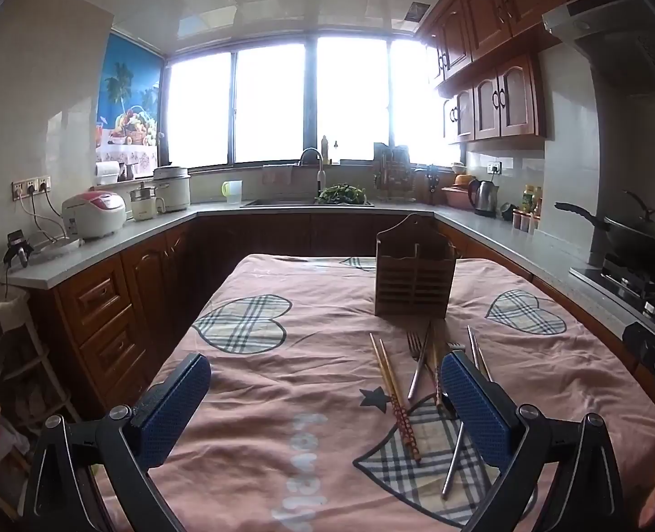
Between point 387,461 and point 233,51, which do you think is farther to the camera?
point 233,51

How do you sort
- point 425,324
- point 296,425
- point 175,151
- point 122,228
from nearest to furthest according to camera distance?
point 296,425
point 425,324
point 122,228
point 175,151

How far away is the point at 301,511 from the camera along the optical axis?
0.546 ft

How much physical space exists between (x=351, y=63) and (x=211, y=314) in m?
2.30

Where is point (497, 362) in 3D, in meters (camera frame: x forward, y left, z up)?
(0.353, -0.261, -0.147)

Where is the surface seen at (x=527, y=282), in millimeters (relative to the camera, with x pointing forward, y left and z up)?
(630, -554, -43)

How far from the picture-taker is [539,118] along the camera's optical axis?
801 mm

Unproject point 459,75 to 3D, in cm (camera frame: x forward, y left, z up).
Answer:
(127.5, -80.8, 116.9)

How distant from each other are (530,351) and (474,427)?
0.43 meters

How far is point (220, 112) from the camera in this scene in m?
2.01

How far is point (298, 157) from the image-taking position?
2142 millimetres

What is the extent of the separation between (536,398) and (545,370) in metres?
0.06

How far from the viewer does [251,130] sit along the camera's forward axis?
82.24 inches

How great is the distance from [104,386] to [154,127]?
2141mm

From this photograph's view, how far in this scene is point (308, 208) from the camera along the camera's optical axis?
5.017 feet

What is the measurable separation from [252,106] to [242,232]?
123.3 centimetres

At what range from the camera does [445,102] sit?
1.74 metres

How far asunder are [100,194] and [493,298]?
1523mm

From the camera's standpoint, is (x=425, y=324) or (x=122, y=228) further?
(x=122, y=228)

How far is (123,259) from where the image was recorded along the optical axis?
2.986 feet

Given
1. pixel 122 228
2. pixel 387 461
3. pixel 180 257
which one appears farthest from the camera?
pixel 180 257

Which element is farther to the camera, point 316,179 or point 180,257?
point 316,179

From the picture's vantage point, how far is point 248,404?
0.963 feet
